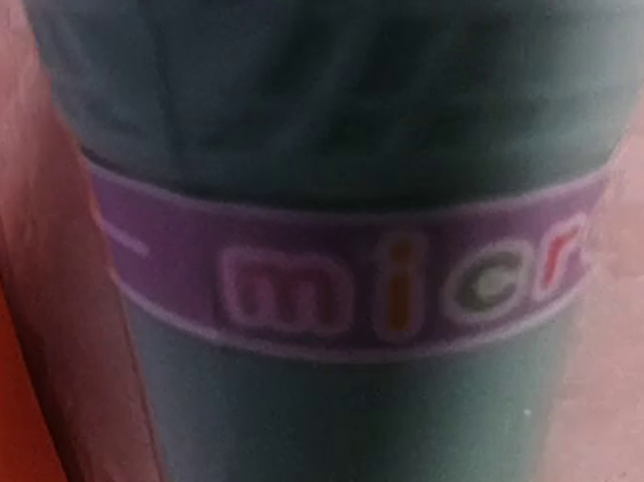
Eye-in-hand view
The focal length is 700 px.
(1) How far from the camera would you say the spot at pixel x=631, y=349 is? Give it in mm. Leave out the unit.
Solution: 115
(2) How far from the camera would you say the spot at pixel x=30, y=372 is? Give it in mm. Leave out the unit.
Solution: 168
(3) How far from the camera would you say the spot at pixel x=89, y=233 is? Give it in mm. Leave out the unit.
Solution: 147
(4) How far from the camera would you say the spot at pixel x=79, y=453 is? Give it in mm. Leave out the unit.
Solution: 170
